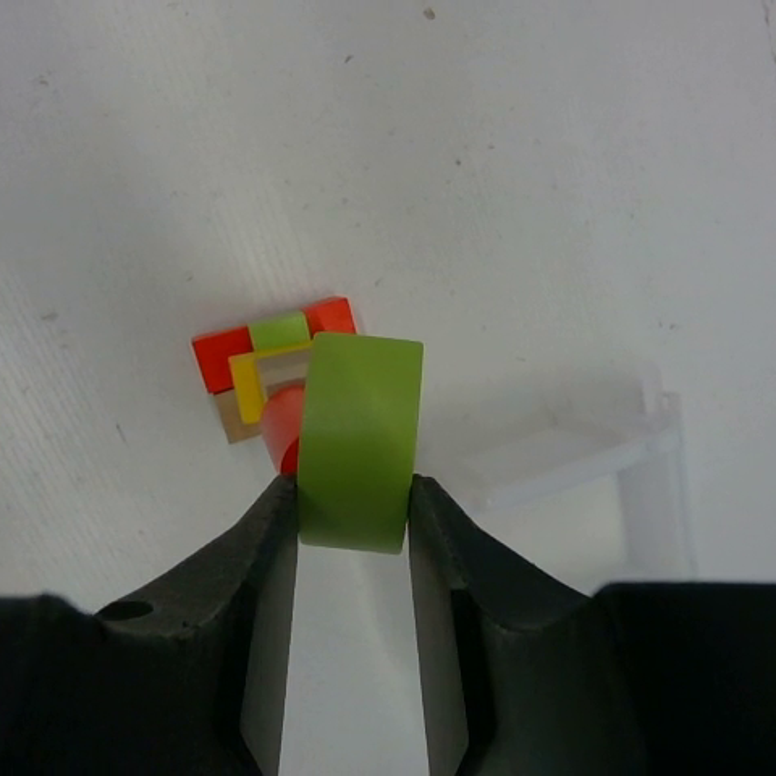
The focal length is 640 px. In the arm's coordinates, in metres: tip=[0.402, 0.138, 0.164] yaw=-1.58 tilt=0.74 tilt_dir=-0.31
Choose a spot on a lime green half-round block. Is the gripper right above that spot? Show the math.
Lime green half-round block: pixel (354, 445)
Where the gripper would land: (357, 474)
Error right in the picture ≈ -0.003 m
Error up in the picture ≈ 0.010 m
Picture right, in the arm's axes = (cos(yaw), sin(yaw)) = (cos(-1.58), sin(-1.58)) = (-0.009, -1.000)
Picture up, in the arm's axes = (-sin(yaw), cos(yaw)) = (1.000, -0.009)
Move = error right × picture right + error up × picture up = -0.003 × (-0.009, -1.000) + 0.010 × (1.000, -0.009) = (0.010, 0.003) m
New position = tip + move = (0.402, 0.138) + (0.010, 0.003) = (0.412, 0.141) m
Distance to move = √(0.010² + 0.003²) = 0.010 m
Lined up (within 0.02 m)? 0.010 < 0.02, so yes
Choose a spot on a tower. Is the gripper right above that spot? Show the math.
Tower: pixel (257, 364)
Where the gripper would land: (357, 474)
Error right in the picture ≈ -0.011 m
Error up in the picture ≈ 0.013 m
Picture right, in the arm's axes = (cos(yaw), sin(yaw)) = (cos(-1.58), sin(-1.58)) = (-0.009, -1.000)
Picture up, in the arm's axes = (-sin(yaw), cos(yaw)) = (1.000, -0.009)
Move = error right × picture right + error up × picture up = -0.011 × (-0.009, -1.000) + 0.013 × (1.000, -0.009) = (0.013, 0.011) m
New position = tip + move = (0.402, 0.138) + (0.013, 0.011) = (0.415, 0.149) m
Distance to move = √(0.013² + 0.011²) = 0.017 m
Lined up (within 0.02 m)? 0.017 < 0.02, so yes
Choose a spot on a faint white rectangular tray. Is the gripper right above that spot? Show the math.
Faint white rectangular tray: pixel (594, 461)
Where the gripper would land: (357, 474)
Error right in the picture ≈ 0.139 m
Error up in the picture ≈ -0.036 m (as if seen from straight overhead; perspective puts the point's pixel above the landing spot)
Picture right, in the arm's axes = (cos(yaw), sin(yaw)) = (cos(-1.58), sin(-1.58)) = (-0.009, -1.000)
Picture up, in the arm's axes = (-sin(yaw), cos(yaw)) = (1.000, -0.009)
Move = error right × picture right + error up × picture up = 0.139 × (-0.009, -1.000) + (-0.036) × (1.000, -0.009) = (-0.037, -0.139) m
New position = tip + move = (0.402, 0.138) + (-0.037, -0.139) = (0.365, -0.001) m
Distance to move = √((-0.037)² + (-0.139)²) = 0.144 m
Lined up (within 0.02 m)? 0.144 ≥ 0.02, so no
